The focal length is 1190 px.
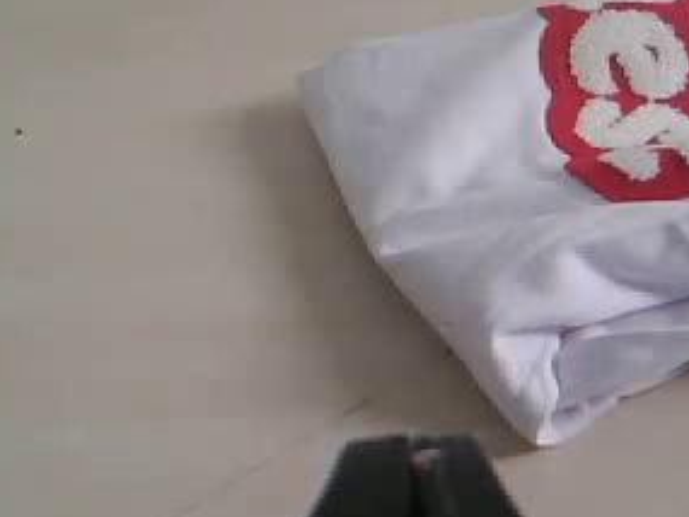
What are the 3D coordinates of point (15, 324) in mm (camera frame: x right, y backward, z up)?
(-113, -419, -23)

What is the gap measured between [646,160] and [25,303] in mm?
221

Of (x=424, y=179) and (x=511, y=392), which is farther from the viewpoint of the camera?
(x=424, y=179)

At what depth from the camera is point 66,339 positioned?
16.08 inches

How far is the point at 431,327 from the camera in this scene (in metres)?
0.39

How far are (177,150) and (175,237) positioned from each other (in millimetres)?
62

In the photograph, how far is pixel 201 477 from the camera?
0.35 metres

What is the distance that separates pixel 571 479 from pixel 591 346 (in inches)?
1.63

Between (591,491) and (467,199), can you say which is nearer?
(591,491)

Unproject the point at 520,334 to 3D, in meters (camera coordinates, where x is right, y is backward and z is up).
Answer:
(0.052, -0.350, -0.022)

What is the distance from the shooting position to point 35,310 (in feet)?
1.39

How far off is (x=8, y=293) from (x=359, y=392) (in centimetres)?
14.1

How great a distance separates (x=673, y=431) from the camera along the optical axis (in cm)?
34.5

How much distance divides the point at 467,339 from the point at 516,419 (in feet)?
0.09

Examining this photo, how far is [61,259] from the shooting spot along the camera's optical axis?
445 mm

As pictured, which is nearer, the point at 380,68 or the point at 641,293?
the point at 641,293

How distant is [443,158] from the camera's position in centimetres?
42.1

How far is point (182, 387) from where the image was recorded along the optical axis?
38.4cm

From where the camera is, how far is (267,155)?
48.7 cm

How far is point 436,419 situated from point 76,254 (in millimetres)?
162

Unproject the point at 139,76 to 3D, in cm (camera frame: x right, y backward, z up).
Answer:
(-9.5, -55.3, 8.5)

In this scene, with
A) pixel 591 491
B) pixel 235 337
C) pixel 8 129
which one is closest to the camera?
pixel 591 491

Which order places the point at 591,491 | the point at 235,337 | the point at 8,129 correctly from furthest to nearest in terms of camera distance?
the point at 8,129 → the point at 235,337 → the point at 591,491
